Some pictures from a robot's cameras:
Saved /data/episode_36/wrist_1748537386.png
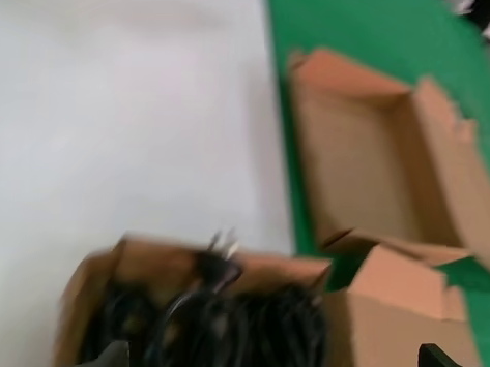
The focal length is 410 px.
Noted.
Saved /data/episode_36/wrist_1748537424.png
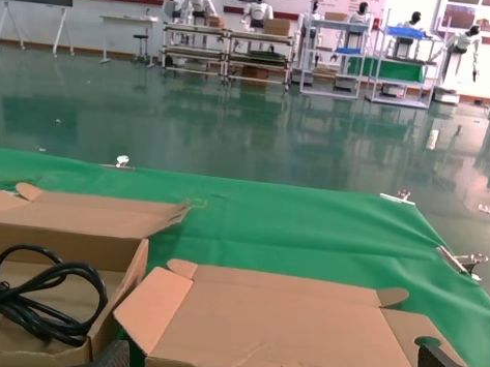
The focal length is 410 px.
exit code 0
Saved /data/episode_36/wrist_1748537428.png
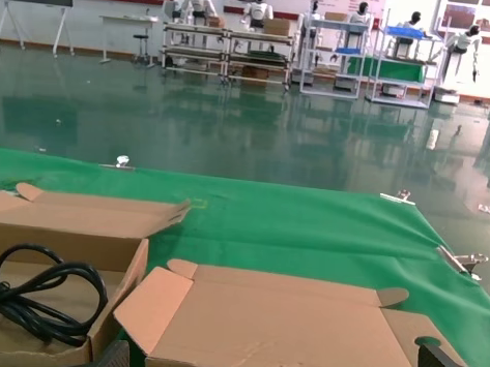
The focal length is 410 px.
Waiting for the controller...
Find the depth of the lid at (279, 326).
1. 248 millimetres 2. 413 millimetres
2
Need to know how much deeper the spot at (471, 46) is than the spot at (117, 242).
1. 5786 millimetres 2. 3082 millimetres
1
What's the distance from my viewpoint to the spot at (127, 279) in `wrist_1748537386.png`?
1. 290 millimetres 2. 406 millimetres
1
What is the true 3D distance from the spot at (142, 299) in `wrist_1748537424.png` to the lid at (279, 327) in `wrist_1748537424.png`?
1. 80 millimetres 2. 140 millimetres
2
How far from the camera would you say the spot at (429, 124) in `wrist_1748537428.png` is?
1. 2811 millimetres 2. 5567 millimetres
2
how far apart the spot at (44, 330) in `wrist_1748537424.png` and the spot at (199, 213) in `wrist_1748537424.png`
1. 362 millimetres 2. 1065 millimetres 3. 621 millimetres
1
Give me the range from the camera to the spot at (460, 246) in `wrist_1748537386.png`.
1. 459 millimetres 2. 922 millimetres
1
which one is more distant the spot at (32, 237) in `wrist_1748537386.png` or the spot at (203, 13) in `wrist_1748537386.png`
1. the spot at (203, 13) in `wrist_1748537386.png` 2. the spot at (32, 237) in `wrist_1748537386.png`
1
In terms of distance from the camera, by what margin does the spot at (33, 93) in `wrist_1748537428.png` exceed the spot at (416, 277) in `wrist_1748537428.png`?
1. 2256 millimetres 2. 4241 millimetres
2
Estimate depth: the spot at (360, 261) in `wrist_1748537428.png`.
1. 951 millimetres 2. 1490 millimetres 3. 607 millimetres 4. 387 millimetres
3
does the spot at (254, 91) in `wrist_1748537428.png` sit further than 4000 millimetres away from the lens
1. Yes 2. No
1
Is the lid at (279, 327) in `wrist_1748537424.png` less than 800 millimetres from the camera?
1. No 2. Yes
2
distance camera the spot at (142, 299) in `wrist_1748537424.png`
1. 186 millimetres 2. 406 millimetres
2
